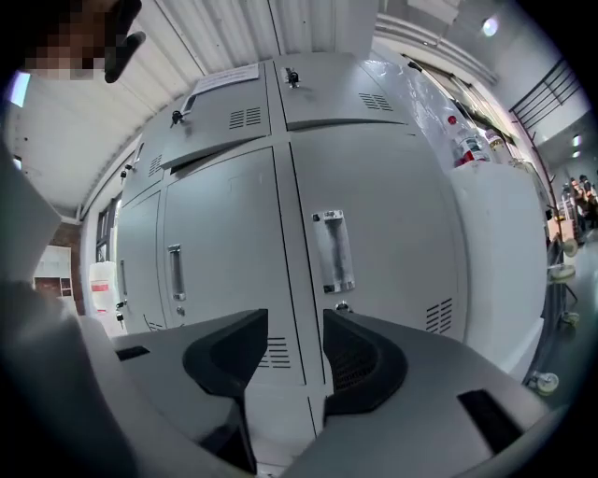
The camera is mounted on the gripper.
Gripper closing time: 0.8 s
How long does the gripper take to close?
The gripper takes 0.8 seconds to close.
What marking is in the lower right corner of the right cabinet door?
Rows of short dark slots
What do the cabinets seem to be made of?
They seem to be made of painted metal.
need distance the closed locker door at (x=402, y=216) to point (x=418, y=293)
12.0cm
Give me the depth of the closed locker door at (x=402, y=216).
18.4cm
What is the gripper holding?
The gripper isn't holding anything; its jaws are open and empty.
